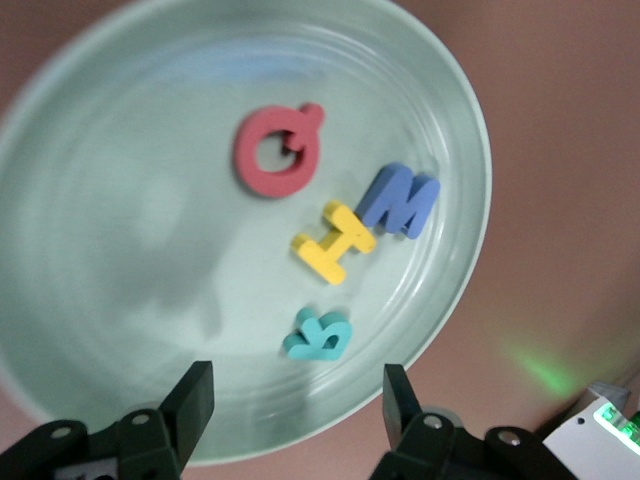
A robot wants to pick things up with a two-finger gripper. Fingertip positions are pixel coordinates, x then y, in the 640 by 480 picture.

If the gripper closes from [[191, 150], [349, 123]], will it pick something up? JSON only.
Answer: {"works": true}

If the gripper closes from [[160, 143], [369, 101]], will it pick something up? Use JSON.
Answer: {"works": false, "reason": "blocked"}

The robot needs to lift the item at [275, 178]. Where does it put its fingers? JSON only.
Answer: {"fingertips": [[217, 155], [328, 148]]}

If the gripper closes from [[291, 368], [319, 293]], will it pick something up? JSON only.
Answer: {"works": true}

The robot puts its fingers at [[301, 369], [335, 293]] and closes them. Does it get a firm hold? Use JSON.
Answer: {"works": true}

